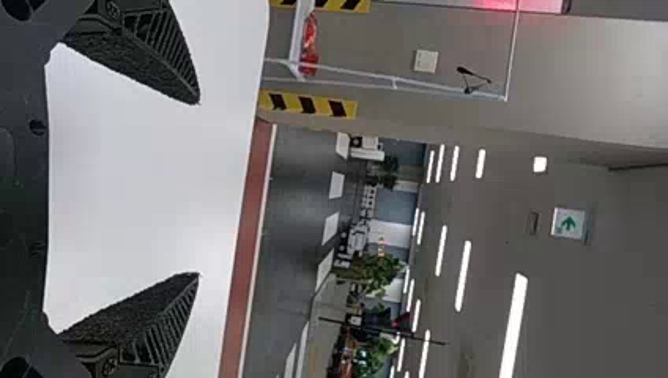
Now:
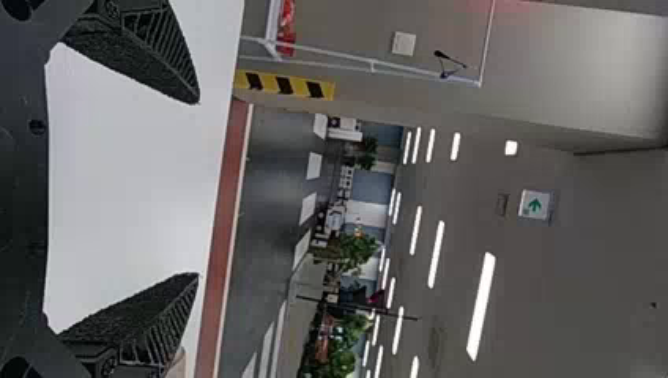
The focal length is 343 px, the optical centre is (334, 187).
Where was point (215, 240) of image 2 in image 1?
[238, 259]
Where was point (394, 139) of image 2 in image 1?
[417, 158]
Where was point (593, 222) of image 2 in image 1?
[635, 242]
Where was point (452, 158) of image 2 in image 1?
[478, 175]
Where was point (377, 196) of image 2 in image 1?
[400, 215]
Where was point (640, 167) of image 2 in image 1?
out of view
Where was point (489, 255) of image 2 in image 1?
[520, 277]
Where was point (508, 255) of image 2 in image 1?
[541, 276]
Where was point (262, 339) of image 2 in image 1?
[284, 361]
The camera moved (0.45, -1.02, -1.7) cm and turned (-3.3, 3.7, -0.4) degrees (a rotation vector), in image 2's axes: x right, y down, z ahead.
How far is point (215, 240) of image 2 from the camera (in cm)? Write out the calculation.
In image 1: (238, 259)
Lens distortion: small
Without the rotation = (238, 259) rotated by (3.3, -3.7, 0.4) degrees = (214, 239)
Shift in x = 214 - 215 = -1 px, too small to triangulate
Depth ≈ 275.6 cm
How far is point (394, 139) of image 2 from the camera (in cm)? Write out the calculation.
In image 1: (417, 158)
Lens distortion: small
Without the rotation = (417, 158) rotated by (3.3, -3.7, 0.4) degrees = (395, 139)
Shift in x = 395 - 394 = 1 px, too small to triangulate
Depth ≈ 1144.7 cm
